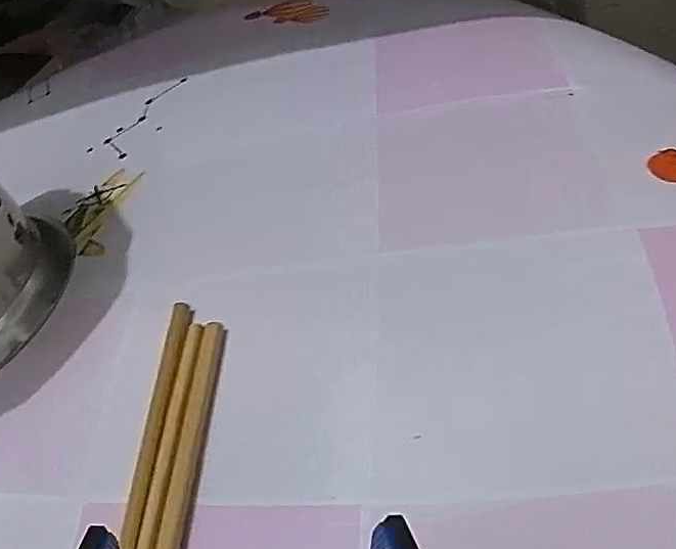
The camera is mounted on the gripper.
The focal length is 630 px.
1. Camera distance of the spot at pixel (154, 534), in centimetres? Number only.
17.5
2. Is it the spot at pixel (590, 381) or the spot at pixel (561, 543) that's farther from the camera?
spot at pixel (590, 381)
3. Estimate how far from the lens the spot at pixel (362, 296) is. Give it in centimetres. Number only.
22.8
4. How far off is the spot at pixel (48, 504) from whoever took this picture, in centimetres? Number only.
19.7
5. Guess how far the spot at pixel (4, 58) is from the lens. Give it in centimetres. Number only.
64.2
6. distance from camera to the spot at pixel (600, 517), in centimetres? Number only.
15.4
